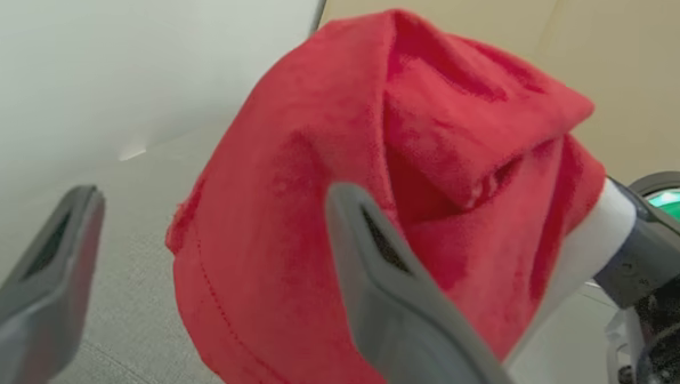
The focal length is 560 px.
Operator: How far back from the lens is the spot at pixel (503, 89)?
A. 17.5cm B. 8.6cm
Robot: A. 17.5cm
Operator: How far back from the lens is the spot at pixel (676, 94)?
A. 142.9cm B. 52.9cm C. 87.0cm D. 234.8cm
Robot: A. 142.9cm
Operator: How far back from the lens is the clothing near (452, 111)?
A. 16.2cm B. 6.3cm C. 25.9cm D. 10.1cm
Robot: A. 16.2cm
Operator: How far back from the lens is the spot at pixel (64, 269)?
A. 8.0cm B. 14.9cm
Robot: A. 8.0cm
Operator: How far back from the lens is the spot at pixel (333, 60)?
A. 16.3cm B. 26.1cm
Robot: A. 16.3cm
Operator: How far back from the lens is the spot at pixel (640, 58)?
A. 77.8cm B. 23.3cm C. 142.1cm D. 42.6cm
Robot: C. 142.1cm
